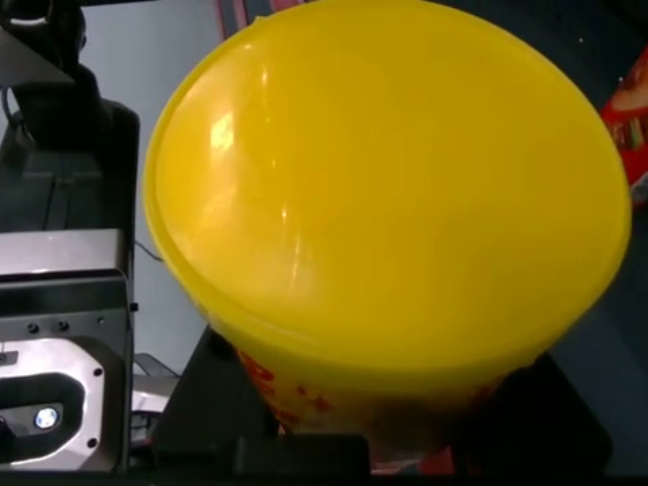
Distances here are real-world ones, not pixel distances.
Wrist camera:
(1) Determine the distance from point (559, 33) to point (61, 299). Answer in a sentence.
Solution: The direct distance between point (559, 33) and point (61, 299) works out to 23.3 inches.
(2) What's the distance to point (640, 294) from the camera position? Answer in a sentence.
Solution: Point (640, 294) has a depth from the camera of 11.1 inches.
(3) How far from the camera would you say point (24, 56) is? Answer in a sentence.
Solution: Looking through the camera, point (24, 56) is about 18.1 inches away.
(4) Could you work out the distance between point (97, 216) and point (105, 312)? Answer in a sentence.
Solution: A straight line from point (97, 216) to point (105, 312) would be 4.3 inches long.
(5) What's the depth of point (554, 24) in this frame? Answer in a sentence.
Solution: The image puts point (554, 24) at a depth of 18.8 inches.
(6) what is distance between point (640, 294) and point (554, 24)
Answer in a sentence.
Solution: In the real scene, point (640, 294) and point (554, 24) are separated by 13.2 inches, point to point.
